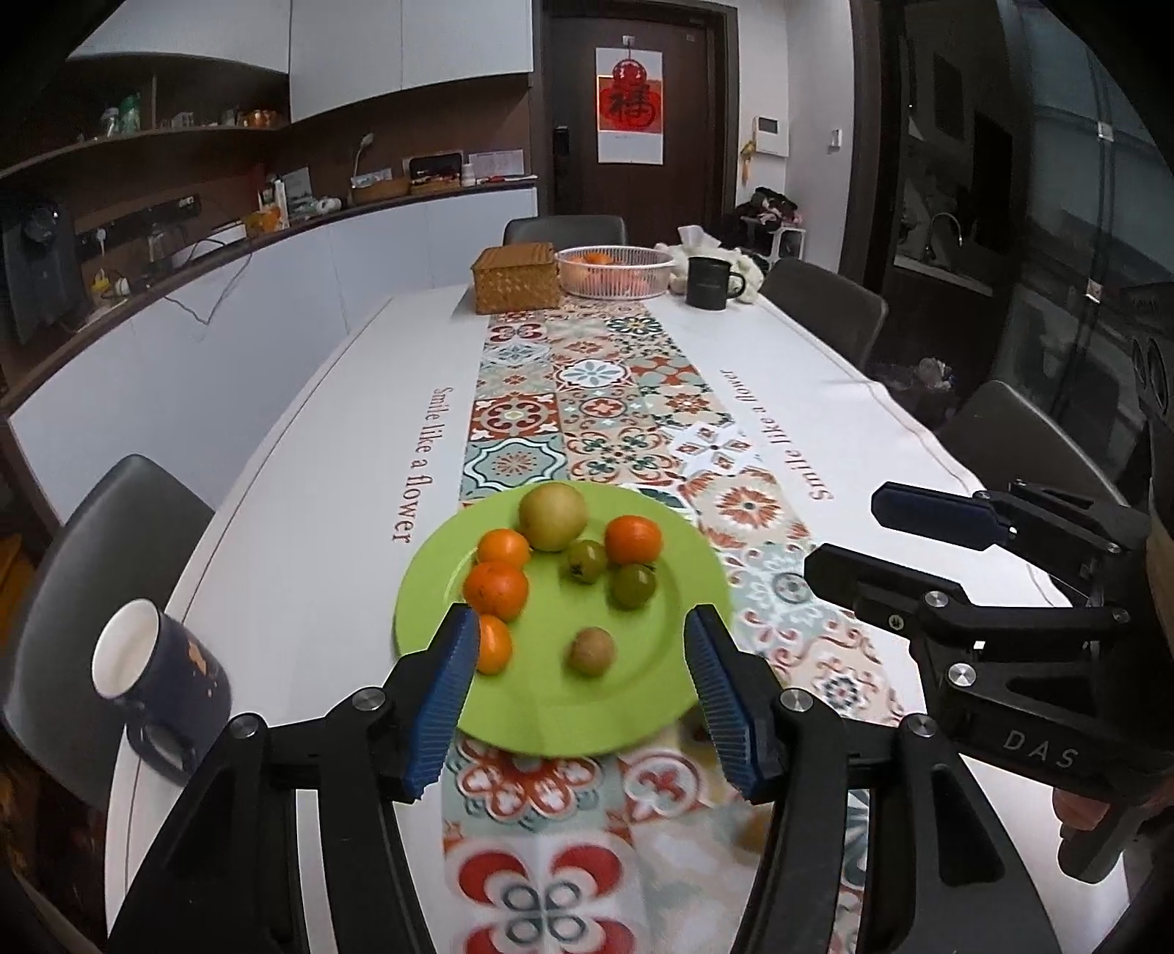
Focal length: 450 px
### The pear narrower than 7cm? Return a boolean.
True

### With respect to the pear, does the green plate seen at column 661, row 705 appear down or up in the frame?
down

